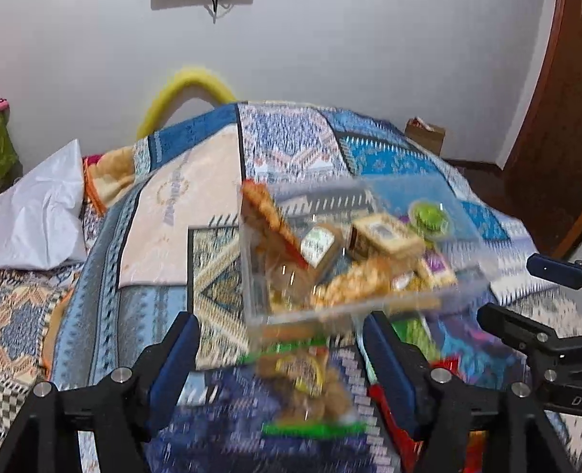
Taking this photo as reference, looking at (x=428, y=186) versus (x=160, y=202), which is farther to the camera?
(x=160, y=202)

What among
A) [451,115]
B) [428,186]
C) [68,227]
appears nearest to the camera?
[428,186]

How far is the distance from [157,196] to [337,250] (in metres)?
0.268

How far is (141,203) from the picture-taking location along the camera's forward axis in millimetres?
394

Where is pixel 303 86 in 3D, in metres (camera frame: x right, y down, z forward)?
(0.060, -0.688, 1.233)

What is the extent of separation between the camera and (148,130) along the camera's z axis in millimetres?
1173

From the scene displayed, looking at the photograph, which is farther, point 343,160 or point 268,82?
point 268,82

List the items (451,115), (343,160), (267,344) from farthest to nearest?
(451,115), (343,160), (267,344)

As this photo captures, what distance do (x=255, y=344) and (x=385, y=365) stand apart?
18.7cm

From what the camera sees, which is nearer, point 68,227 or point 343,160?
point 343,160

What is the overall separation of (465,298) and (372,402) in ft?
0.481

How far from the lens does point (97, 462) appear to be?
164mm

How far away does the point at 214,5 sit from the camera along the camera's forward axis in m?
0.879

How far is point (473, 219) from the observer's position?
41.5 centimetres

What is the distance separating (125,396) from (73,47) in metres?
1.411

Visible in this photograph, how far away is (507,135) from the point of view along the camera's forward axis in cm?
167.1

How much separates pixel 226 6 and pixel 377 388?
1288 millimetres

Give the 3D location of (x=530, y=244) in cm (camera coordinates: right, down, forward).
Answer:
(43.8, 1.3, 40.8)

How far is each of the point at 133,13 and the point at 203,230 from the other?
1113 millimetres

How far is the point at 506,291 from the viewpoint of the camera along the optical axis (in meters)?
0.311

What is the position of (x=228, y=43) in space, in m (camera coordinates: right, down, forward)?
(-0.255, -0.802, 1.015)

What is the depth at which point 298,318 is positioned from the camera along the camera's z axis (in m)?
0.215

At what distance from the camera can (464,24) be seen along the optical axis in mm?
1059
